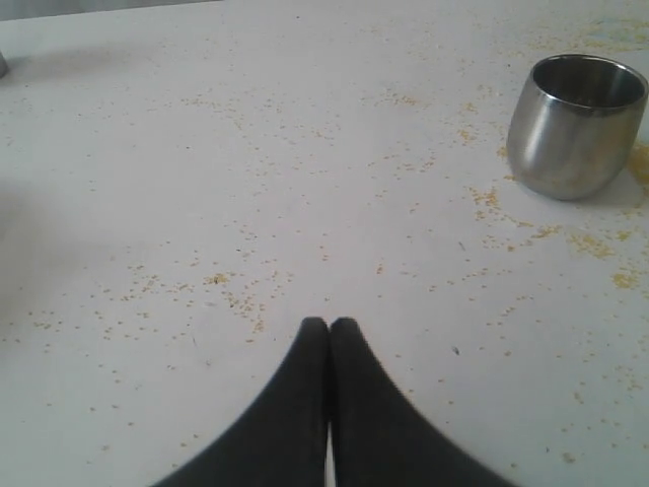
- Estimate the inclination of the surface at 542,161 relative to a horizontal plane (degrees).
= 89
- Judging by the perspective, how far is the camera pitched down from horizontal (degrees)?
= 46
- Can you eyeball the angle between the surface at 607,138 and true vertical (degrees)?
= 1
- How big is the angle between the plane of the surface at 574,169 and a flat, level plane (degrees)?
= 87
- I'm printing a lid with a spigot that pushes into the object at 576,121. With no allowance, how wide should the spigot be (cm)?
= 5.9
